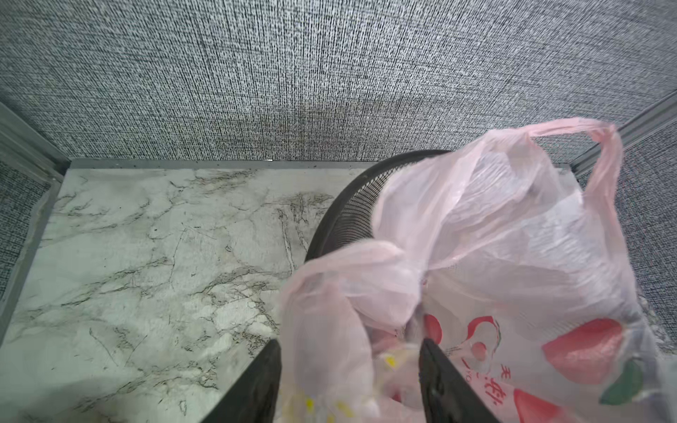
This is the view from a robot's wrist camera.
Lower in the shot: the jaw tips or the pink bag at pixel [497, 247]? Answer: the jaw tips
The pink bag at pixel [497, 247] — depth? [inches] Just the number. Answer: 8.3
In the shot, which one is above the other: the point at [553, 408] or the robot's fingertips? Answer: the robot's fingertips
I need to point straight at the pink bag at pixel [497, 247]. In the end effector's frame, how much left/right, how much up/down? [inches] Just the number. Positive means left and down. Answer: (-5.3, 1.2)
